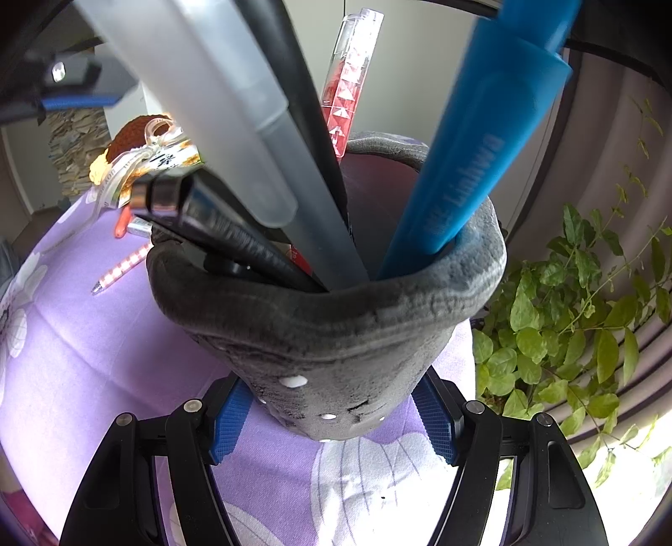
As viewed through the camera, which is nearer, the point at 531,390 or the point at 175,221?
the point at 175,221

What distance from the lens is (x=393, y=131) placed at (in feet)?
1.714

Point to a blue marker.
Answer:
(479, 147)

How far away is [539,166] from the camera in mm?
469

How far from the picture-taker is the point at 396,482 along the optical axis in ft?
0.285

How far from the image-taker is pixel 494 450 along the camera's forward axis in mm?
50

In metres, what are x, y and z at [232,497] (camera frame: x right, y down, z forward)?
(-0.044, 0.092, 0.079)

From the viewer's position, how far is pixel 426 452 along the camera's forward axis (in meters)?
0.095

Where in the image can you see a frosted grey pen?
[218,118]

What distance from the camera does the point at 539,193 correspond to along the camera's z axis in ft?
1.745

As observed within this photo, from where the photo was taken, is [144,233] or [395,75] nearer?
[144,233]

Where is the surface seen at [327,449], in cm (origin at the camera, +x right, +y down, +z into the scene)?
(-0.2, 7.2, 9.8)

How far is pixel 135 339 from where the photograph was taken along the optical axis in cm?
12.7

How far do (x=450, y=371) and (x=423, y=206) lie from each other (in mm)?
109

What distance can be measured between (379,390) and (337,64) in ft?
0.274

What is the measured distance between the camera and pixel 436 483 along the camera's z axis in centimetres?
8.5

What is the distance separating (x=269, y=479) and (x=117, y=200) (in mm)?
330

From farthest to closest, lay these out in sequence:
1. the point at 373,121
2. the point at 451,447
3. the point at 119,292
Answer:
1. the point at 373,121
2. the point at 119,292
3. the point at 451,447

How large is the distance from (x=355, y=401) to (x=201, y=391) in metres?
0.091
